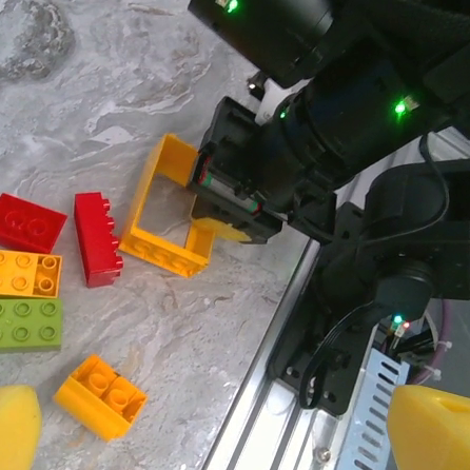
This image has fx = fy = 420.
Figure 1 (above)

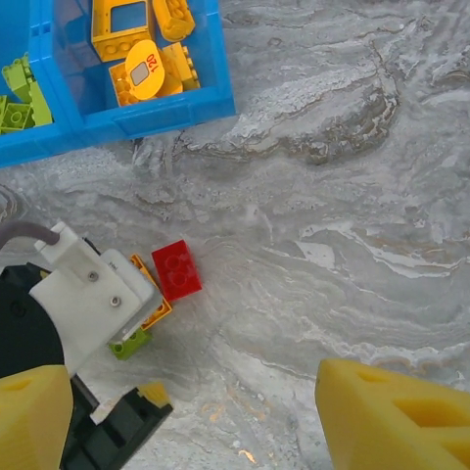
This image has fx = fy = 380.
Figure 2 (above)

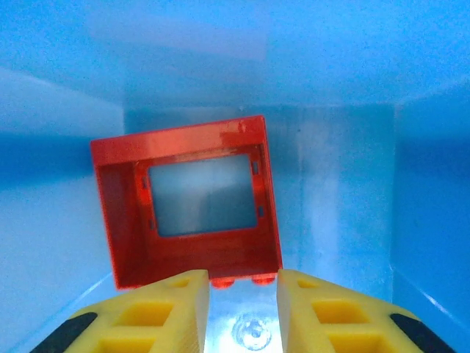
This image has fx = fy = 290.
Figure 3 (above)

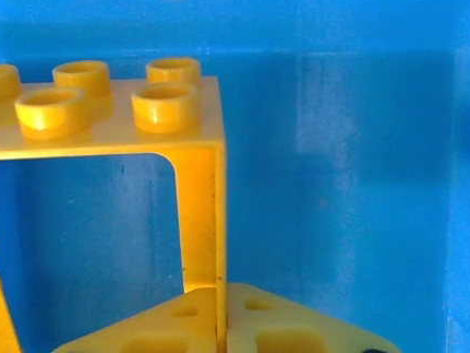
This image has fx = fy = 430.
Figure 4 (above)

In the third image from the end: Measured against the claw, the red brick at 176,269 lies left.
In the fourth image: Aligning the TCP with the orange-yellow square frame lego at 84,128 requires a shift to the left.
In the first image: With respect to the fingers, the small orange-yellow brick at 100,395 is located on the left.
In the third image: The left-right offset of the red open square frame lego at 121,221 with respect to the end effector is 0.049 metres to the left.
